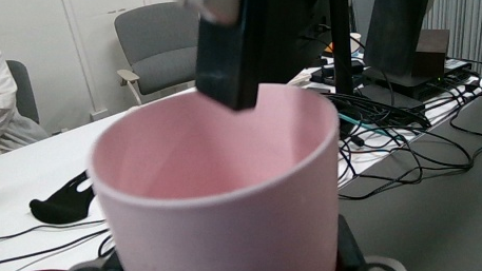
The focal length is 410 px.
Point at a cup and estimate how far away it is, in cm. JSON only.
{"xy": [232, 252], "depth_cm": 9.1}
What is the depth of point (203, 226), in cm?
8.6
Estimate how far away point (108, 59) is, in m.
2.182
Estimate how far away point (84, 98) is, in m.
2.154
